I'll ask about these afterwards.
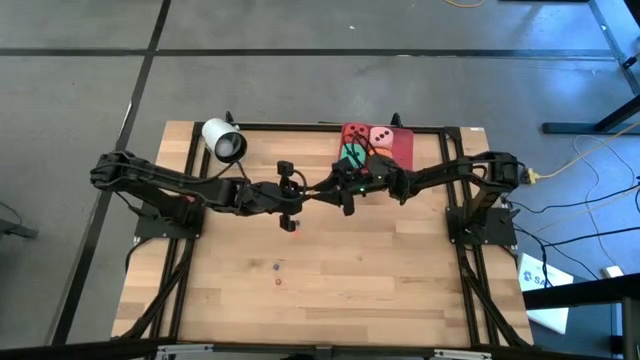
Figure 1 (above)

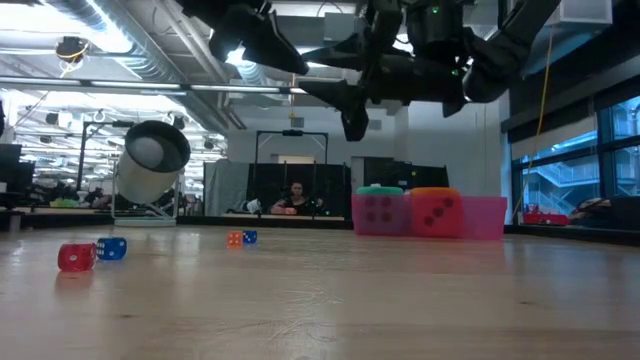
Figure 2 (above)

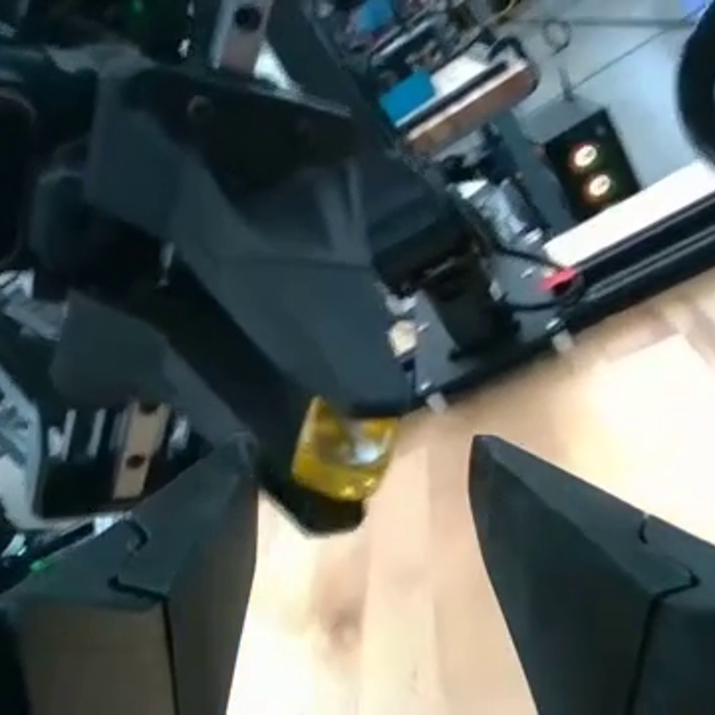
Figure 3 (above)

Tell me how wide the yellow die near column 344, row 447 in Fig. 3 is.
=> approx. 1.5 cm
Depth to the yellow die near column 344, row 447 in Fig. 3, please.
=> approx. 10.0 cm
